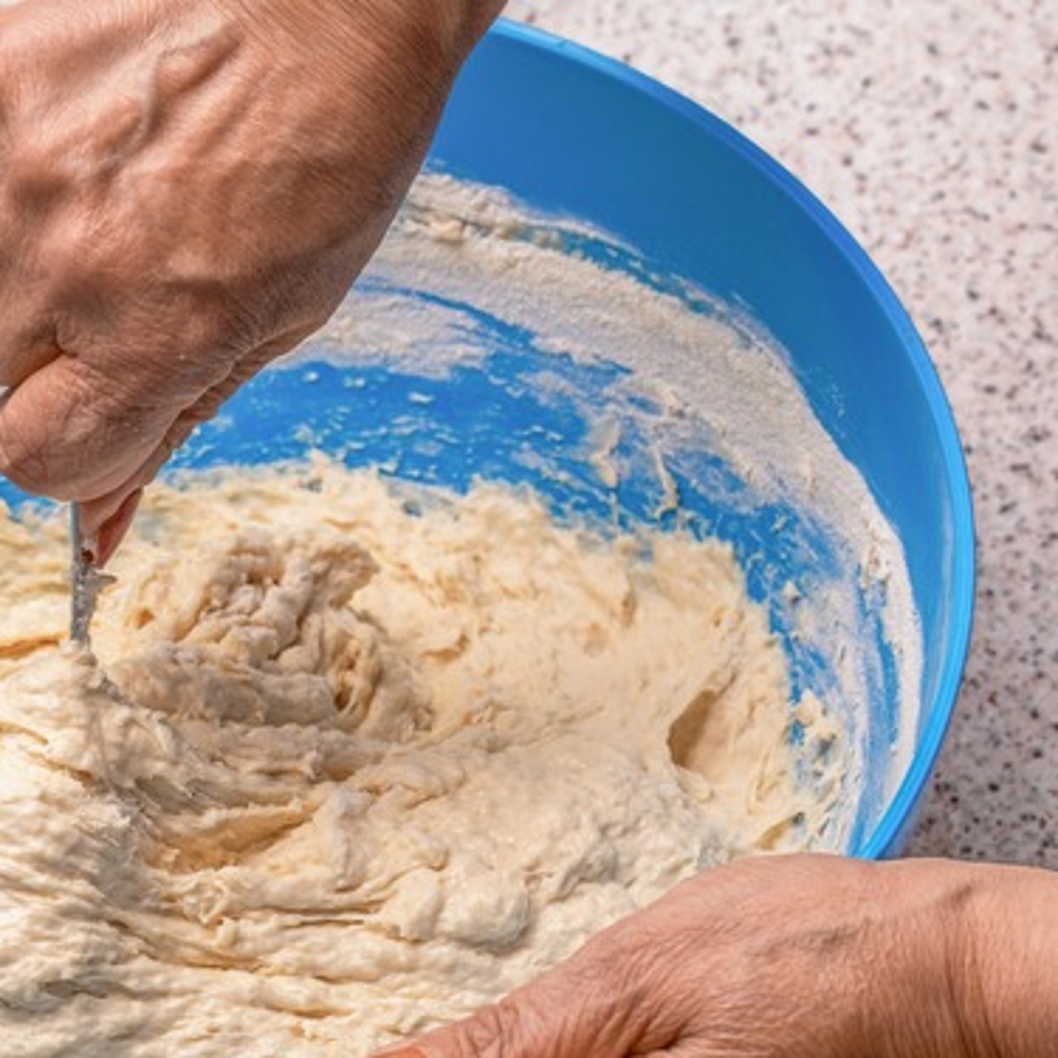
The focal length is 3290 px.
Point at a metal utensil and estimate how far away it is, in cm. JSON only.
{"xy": [83, 582], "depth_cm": 70.1}
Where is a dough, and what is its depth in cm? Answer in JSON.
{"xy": [260, 797], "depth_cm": 71.0}
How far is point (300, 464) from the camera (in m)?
0.81
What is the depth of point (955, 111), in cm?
84.6
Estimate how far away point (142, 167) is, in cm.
59.1
